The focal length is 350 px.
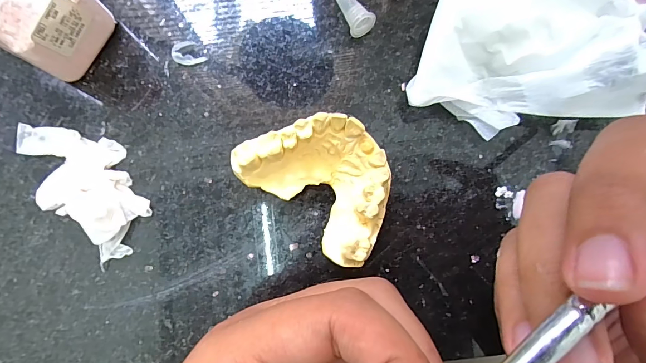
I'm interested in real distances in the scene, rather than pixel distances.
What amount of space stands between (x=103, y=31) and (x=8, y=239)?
10.8 cm

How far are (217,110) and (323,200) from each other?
0.07m

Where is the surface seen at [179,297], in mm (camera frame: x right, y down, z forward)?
(-67, 54, 163)

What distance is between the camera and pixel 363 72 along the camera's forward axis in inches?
6.90

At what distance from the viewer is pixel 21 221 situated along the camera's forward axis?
16.6 centimetres

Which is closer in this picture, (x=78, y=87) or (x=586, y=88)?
(x=586, y=88)

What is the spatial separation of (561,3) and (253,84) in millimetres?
141

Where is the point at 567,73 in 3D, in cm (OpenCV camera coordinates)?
(10.6, -4.7, 15.3)

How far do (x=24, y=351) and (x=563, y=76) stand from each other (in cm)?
27.1

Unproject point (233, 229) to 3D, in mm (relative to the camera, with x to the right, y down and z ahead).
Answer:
(-42, 23, 167)

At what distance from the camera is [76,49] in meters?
0.16

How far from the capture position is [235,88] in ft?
0.57

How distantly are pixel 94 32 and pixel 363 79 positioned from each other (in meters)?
0.13

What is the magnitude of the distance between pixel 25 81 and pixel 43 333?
0.397 feet

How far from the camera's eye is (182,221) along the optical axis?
0.549ft

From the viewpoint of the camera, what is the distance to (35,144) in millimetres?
169

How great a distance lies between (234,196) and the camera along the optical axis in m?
0.17

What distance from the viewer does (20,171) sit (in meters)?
0.17

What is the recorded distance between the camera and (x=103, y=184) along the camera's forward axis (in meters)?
0.16

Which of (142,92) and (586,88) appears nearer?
(586,88)
